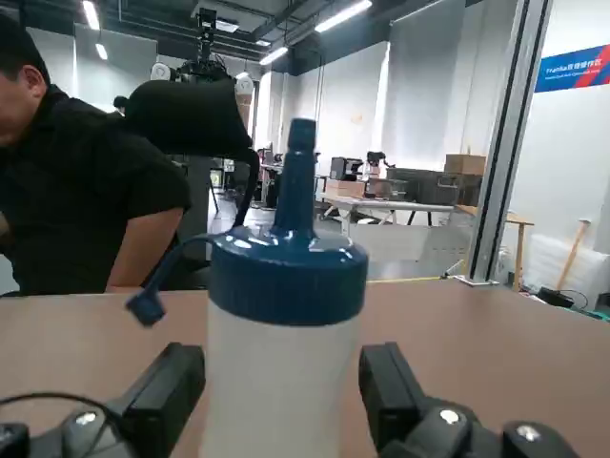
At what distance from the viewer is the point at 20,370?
0.29 m

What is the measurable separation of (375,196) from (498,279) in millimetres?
1634

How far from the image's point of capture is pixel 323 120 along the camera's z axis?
20.973 ft

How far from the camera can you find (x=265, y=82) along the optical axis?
20.387ft

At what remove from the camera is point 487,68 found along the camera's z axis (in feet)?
13.24

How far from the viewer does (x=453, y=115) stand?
4449 mm

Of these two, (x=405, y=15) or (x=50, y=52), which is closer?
(x=405, y=15)

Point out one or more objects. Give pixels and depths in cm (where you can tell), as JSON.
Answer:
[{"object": "workbench", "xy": [391, 204], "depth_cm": 224.6}, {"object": "transparent sauce bottle", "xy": [277, 395]}]

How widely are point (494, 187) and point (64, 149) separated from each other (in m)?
0.80

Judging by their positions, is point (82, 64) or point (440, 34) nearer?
point (440, 34)

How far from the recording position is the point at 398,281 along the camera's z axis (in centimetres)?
63.0

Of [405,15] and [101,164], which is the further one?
[405,15]

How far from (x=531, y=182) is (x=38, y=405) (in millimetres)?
3784

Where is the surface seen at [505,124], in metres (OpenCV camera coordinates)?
(0.344, -0.189, 0.637)

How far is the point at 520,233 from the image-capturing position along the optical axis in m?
2.30

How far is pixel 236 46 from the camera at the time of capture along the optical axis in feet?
20.05

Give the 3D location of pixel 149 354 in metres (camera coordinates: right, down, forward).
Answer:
(-0.143, 0.109, 0.330)

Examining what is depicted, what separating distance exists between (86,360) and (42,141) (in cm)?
57.9
